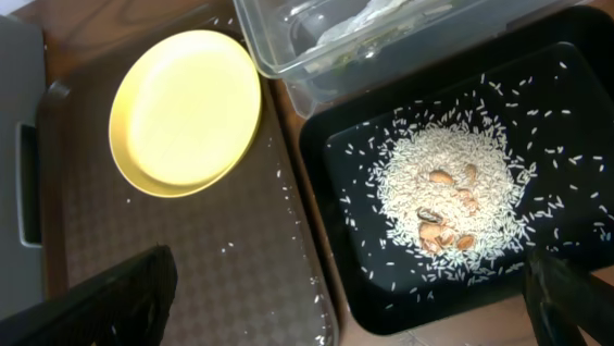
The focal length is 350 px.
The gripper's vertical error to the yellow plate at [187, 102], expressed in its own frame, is 1.8 in down.
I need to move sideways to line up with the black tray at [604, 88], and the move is 8.5 in to the right.
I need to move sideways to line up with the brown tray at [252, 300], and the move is 3.4 in to the left.
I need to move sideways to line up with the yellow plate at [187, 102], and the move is 7.0 in to the left.
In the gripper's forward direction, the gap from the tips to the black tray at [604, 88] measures 8.5 in.
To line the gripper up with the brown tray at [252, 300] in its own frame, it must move 7.6 in down.
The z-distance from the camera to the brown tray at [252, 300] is 12.9 in.
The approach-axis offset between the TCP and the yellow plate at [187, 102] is 11.9 in.
